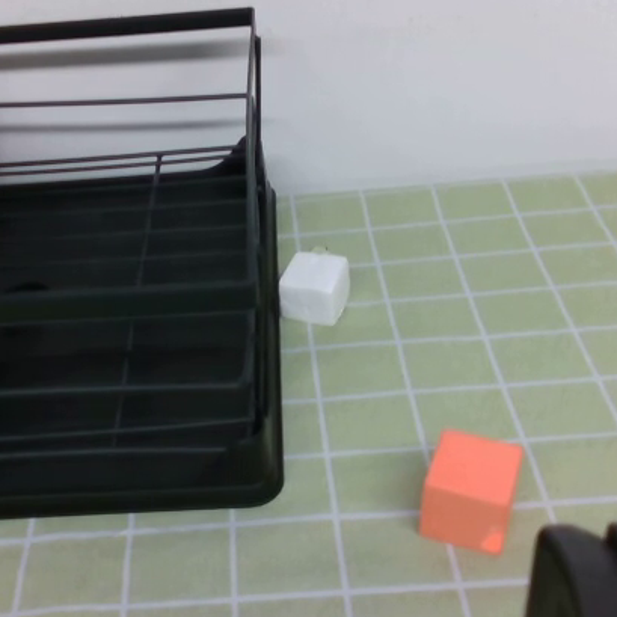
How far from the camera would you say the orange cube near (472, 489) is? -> 16.1 in
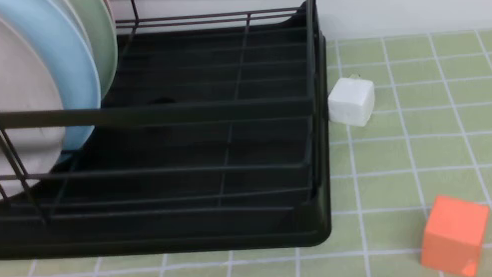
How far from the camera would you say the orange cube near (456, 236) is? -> 16.1 in
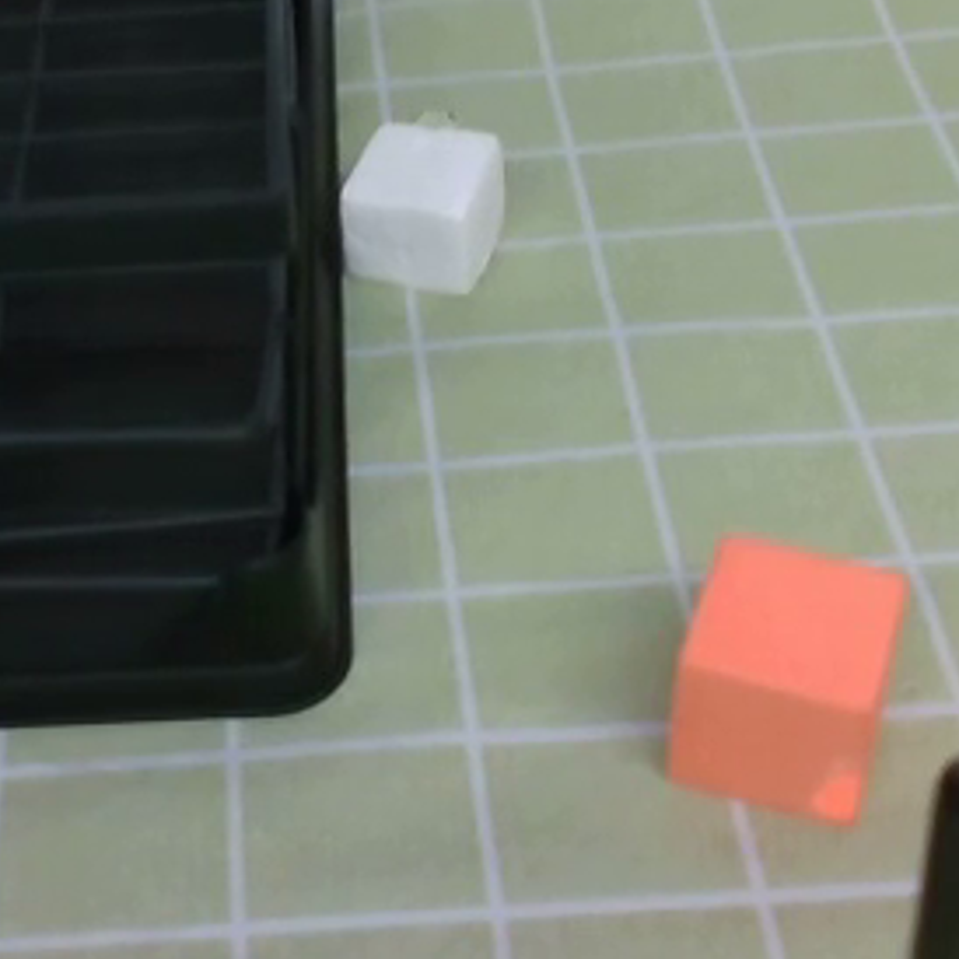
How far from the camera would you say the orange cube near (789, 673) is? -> 16.1 in
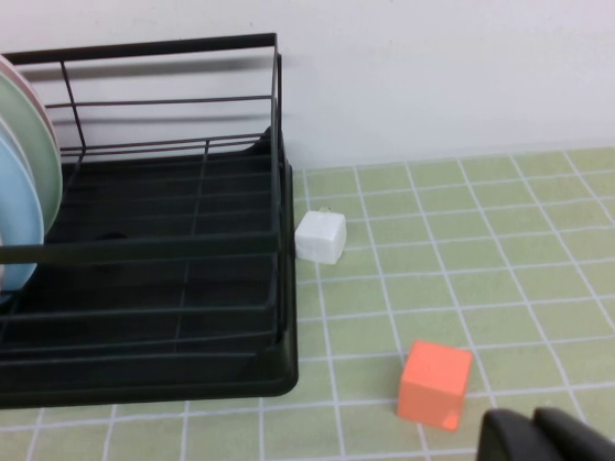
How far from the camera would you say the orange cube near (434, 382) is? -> 16.2 in
